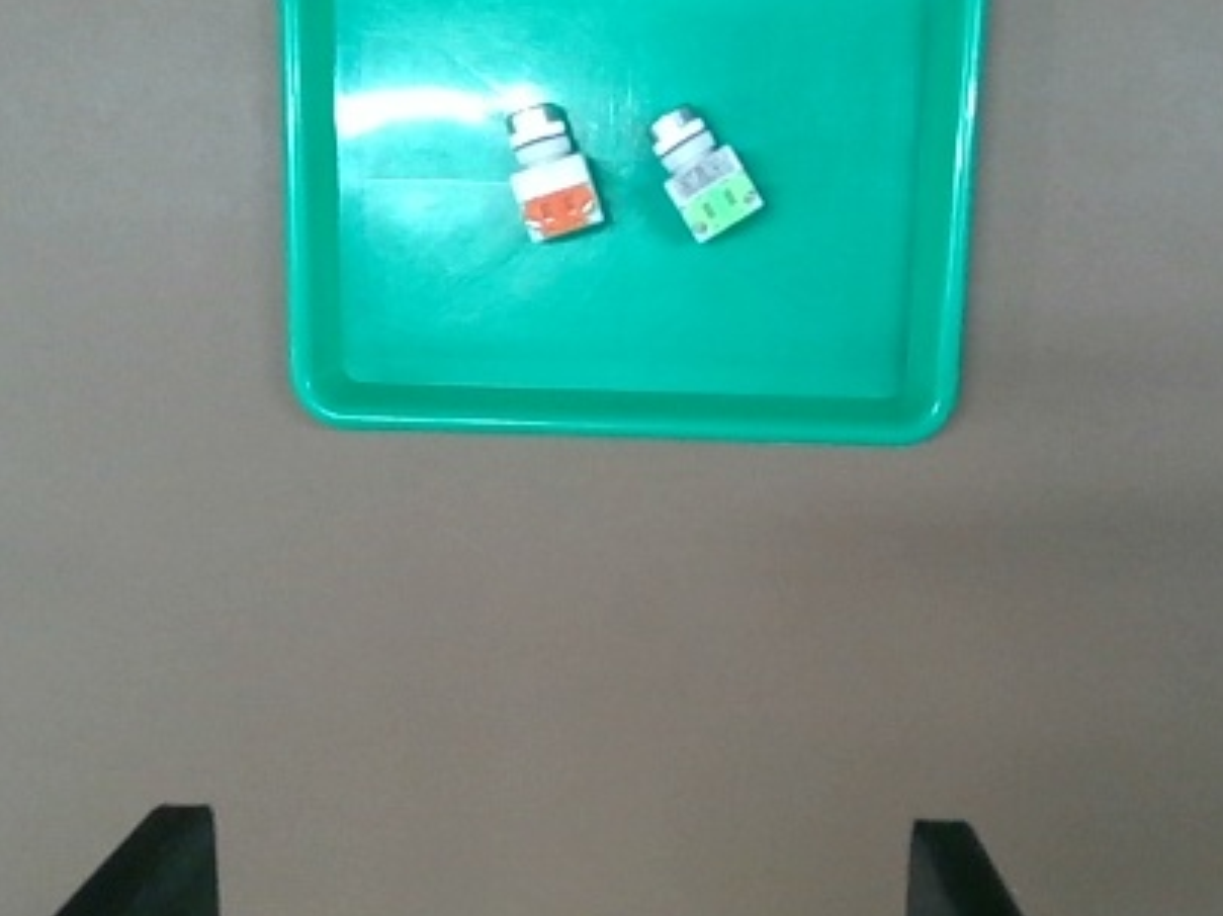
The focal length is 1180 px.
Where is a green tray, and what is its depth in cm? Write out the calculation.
Position in the image: (820, 34)
Opposite edges: (289, 169), (968, 181)
Size in the image = √((968 − 289)² + (181 − 169)²) = 679 px
Real size ≈ 33.4 cm
Distance from the camera = focal length × real size / size in the image = 1180 × 33.4 / 679 = 58.0 cm
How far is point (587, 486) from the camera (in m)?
0.63
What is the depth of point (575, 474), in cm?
62.8
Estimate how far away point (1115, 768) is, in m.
0.65
